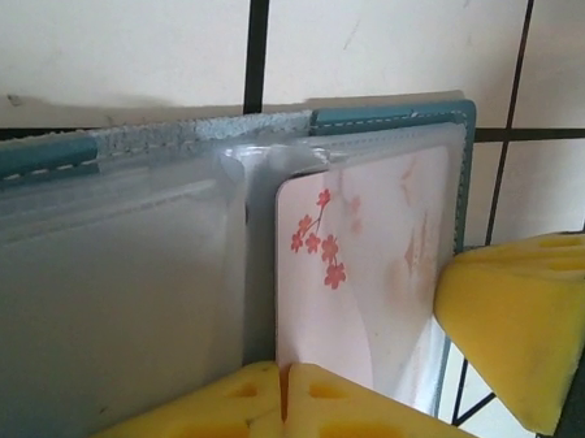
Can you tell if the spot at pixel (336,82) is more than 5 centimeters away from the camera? yes
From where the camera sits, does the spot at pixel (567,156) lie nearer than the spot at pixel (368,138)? no
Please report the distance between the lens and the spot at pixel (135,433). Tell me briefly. Looks like 6.7 centimeters.
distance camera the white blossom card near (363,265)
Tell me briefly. 10.8 centimeters.
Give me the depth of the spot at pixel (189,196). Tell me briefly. Somewhere near 7.7 centimeters.
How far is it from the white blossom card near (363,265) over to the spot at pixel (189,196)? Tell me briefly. Around 4.5 centimeters.
